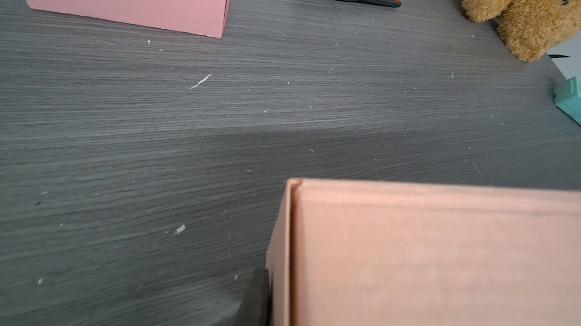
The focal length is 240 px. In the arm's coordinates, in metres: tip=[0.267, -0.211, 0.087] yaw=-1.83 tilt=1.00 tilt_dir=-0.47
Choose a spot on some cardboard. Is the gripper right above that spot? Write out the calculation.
Cardboard: at (446, 275)
Going straight down, the gripper lands at: (275, 284)
Offset right in the image ≈ 0.024 m
Offset up in the image ≈ 0.001 m
Image right, in the arm's axes = (cos(yaw), sin(yaw)) = (cos(-1.83), sin(-1.83)) = (-0.256, -0.967)
Image up, in the arm's axes = (-sin(yaw), cos(yaw)) = (0.967, -0.256)
Move = offset right * image right + offset up * image up = 0.024 * (-0.256, -0.967) + 0.001 * (0.967, -0.256) = (-0.005, -0.023) m
Target = tip + move = (0.267, -0.211) + (-0.005, -0.023) = (0.262, -0.234) m
Length of the move = sqrt((-0.005)^2 + (-0.023)^2) = 0.024 m
Lined up (within 0.02 m)? 0.024 >= 0.02, so no
